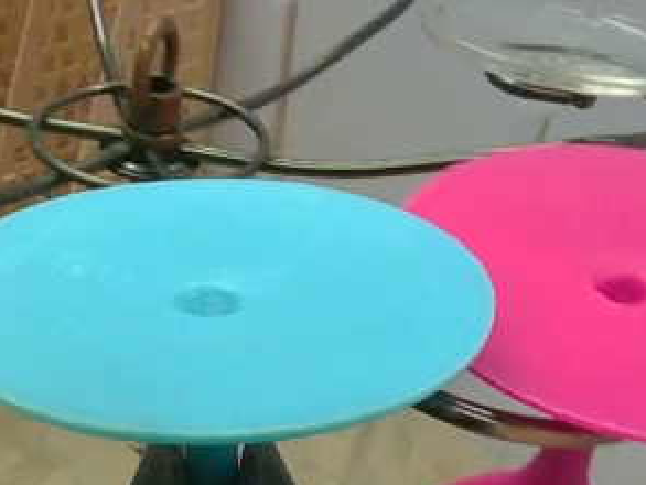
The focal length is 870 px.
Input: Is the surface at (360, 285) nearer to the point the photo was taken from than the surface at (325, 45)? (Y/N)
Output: Y
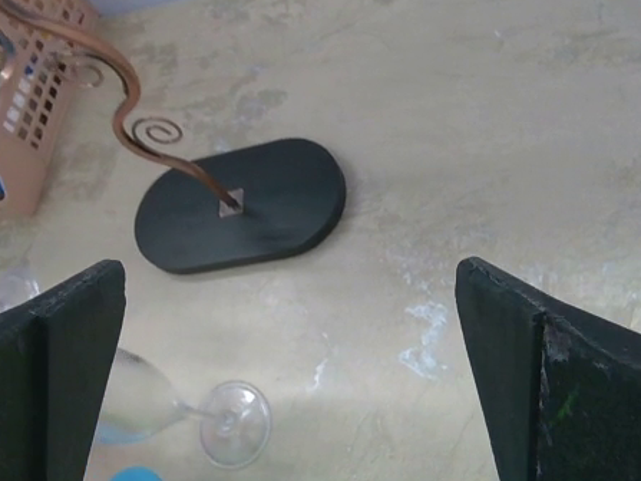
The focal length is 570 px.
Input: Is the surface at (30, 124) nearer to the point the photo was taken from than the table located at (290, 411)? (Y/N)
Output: N
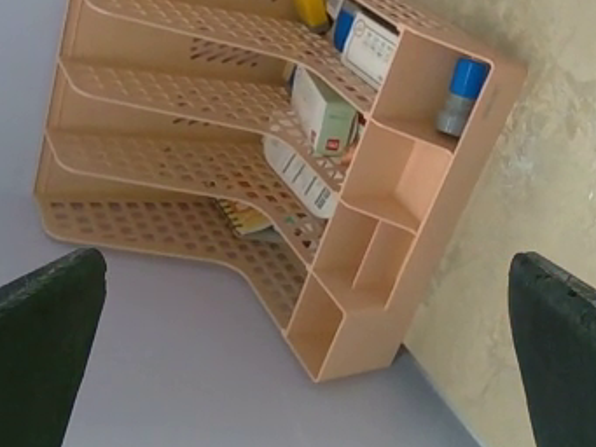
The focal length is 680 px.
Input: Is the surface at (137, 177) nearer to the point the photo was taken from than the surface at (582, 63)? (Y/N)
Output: N
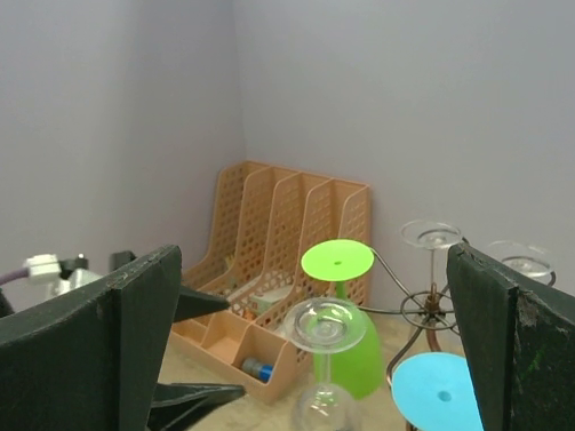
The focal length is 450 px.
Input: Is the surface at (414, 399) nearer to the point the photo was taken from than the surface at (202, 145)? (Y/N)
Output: Y
